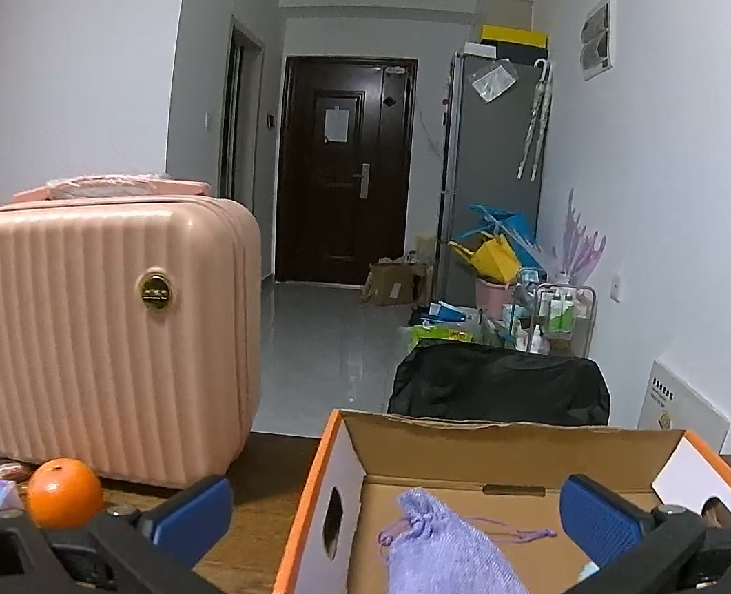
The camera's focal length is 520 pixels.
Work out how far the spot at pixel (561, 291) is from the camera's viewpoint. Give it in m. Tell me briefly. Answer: Roughly 1.90 m.
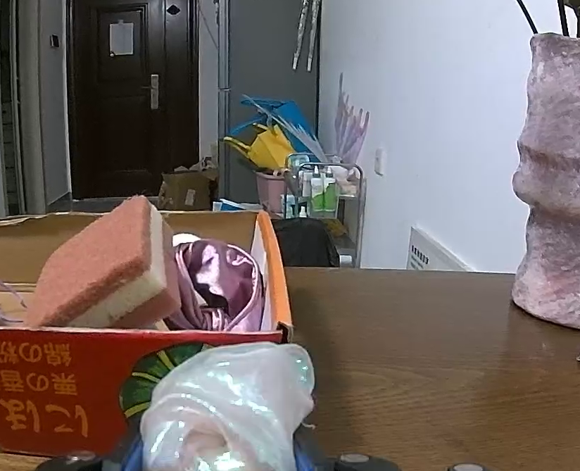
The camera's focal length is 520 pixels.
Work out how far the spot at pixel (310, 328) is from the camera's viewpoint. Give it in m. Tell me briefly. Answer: Roughly 0.39 m.
